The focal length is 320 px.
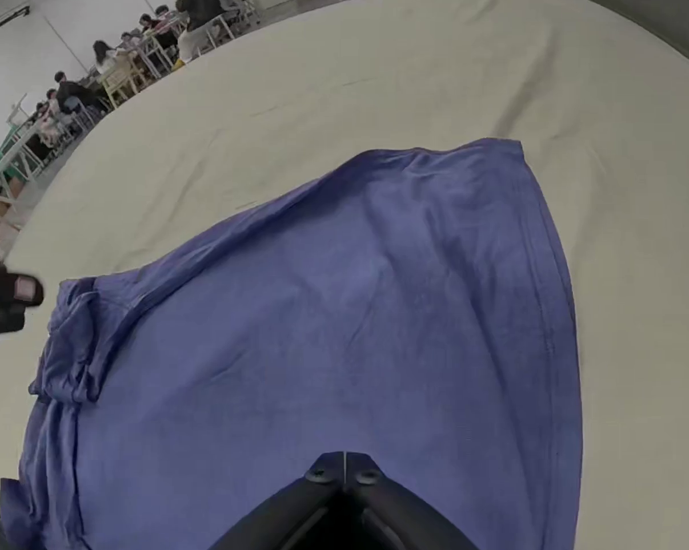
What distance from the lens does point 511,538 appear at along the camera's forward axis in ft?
0.356

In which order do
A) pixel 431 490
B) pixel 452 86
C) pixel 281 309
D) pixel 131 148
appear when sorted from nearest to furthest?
pixel 431 490, pixel 281 309, pixel 452 86, pixel 131 148

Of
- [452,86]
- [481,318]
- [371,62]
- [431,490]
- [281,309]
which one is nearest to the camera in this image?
[431,490]

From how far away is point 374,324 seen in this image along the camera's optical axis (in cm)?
19.3

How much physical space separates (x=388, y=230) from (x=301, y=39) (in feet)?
2.272

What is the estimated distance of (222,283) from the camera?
256 millimetres

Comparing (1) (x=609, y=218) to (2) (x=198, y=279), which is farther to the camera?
(2) (x=198, y=279)

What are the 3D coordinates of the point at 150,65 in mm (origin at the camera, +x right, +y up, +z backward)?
(-3014, 3427, -3902)

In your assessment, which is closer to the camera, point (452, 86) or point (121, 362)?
point (121, 362)

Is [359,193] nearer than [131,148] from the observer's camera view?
Yes

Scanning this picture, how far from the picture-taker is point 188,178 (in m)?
0.390

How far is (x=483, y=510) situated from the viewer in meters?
0.120

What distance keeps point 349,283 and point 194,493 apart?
0.577 ft

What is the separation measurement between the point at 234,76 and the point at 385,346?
0.708 meters

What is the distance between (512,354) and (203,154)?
0.443m

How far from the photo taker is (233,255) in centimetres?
26.9

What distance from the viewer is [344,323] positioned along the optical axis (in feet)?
0.653

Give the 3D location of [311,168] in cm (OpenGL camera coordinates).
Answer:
(-3.2, 10.5, -30.8)

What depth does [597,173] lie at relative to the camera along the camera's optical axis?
0.209m

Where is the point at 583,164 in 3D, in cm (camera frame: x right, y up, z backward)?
(20.0, 10.0, -21.8)

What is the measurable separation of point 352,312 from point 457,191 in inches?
4.73

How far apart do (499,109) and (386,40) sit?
0.327 m

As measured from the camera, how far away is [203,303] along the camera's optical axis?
25.1 cm
